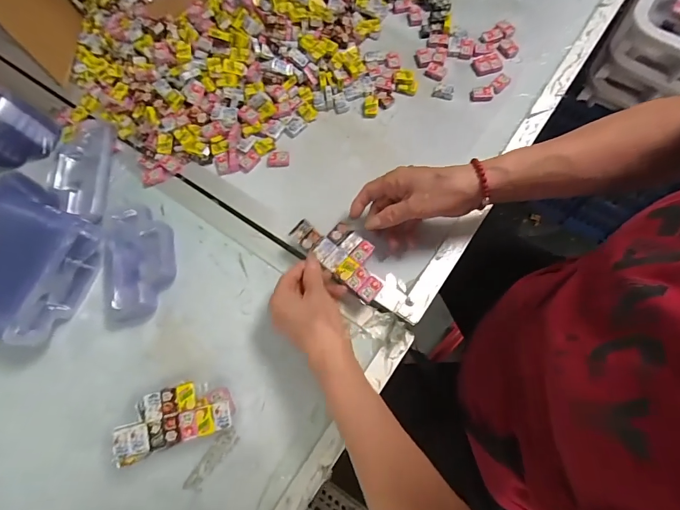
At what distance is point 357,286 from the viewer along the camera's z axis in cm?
39.4

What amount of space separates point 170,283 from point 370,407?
279 millimetres

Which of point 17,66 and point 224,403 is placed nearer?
point 224,403

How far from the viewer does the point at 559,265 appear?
0.436 meters

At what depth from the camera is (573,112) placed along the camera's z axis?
81.0 centimetres

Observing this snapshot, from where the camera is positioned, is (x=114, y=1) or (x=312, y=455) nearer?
(x=312, y=455)

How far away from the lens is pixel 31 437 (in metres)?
0.400

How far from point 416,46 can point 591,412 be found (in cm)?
51.4

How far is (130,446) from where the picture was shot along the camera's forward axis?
0.368 m

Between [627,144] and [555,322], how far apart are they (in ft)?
0.596

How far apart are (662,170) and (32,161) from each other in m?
0.748

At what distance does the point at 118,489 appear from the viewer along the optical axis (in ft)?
1.250

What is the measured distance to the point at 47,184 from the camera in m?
0.545

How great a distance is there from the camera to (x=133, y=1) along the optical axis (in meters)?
0.549

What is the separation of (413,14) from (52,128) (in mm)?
549

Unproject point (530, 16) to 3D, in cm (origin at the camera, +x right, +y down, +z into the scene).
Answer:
(28.6, -35.9, 56.4)

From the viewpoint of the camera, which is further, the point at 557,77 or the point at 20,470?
the point at 557,77

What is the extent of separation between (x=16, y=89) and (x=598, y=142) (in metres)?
0.769

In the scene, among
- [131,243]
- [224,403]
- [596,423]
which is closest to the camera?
[596,423]

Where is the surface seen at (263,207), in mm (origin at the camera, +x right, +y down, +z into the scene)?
(-96, -60, 472)

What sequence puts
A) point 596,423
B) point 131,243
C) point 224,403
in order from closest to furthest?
point 596,423
point 224,403
point 131,243

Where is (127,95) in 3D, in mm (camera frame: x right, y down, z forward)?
(-283, -213, 499)

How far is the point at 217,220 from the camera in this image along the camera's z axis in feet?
1.534
